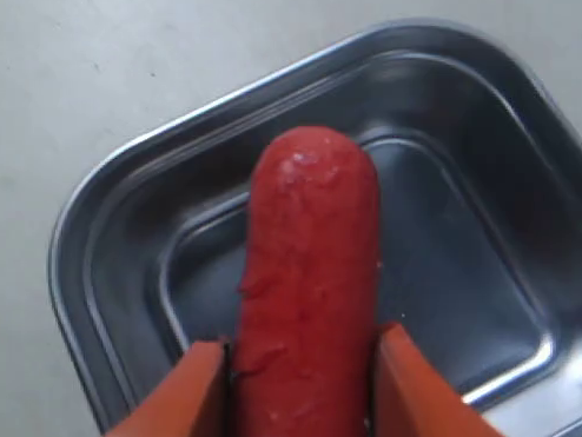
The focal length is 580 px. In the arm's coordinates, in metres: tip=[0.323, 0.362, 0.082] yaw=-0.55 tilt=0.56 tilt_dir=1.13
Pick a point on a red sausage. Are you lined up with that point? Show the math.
Red sausage: at (305, 320)
Going straight down, the gripper lands at: (316, 363)
Error right in the image: about 0.001 m
Error up in the image: about 0.011 m
Image right, in the arm's axes = (cos(yaw), sin(yaw)) = (cos(-0.55), sin(-0.55)) = (0.853, -0.523)
Image up, in the arm's axes = (-sin(yaw), cos(yaw)) = (0.523, 0.853)
Move = error right * image right + error up * image up = 0.001 * (0.853, -0.523) + 0.011 * (0.523, 0.853) = (0.007, 0.009) m
Target = tip + move = (0.323, 0.362) + (0.007, 0.009) = (0.330, 0.371) m
Distance to move = sqrt(0.007^2 + 0.009^2) = 0.011 m
Lined up (within 0.02 m)? 0.011 < 0.02, so yes
